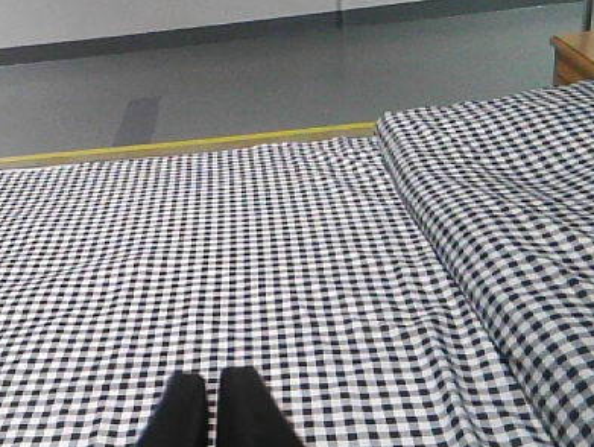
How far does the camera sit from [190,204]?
129.8 centimetres

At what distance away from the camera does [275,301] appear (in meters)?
0.994

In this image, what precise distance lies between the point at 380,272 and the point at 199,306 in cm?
25.0

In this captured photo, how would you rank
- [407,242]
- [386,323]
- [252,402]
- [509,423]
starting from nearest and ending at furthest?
[252,402] → [509,423] → [386,323] → [407,242]

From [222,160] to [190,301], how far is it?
525 mm

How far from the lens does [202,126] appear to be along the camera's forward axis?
3.193 metres

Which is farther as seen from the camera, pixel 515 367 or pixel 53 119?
pixel 53 119

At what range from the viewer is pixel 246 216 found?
4.050ft

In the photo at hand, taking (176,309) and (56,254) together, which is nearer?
(176,309)

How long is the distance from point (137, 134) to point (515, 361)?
2593 millimetres

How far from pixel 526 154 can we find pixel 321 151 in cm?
39.8

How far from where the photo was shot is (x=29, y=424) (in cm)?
80.0

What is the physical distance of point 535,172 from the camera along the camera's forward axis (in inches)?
46.13

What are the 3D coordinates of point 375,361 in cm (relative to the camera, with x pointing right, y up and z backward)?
(8.8, -15.6, -86.6)

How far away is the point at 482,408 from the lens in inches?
31.09

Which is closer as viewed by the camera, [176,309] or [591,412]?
[591,412]

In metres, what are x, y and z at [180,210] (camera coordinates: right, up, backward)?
(-0.200, 0.022, -1.275)

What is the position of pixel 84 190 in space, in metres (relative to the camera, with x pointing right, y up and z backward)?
(-0.403, 0.062, -1.397)

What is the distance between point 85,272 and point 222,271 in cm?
21.1

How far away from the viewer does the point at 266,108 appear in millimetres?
3356

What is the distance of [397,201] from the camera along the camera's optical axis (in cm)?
124.1

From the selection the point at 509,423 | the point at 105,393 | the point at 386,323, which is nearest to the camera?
the point at 509,423

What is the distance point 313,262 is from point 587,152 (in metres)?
0.439
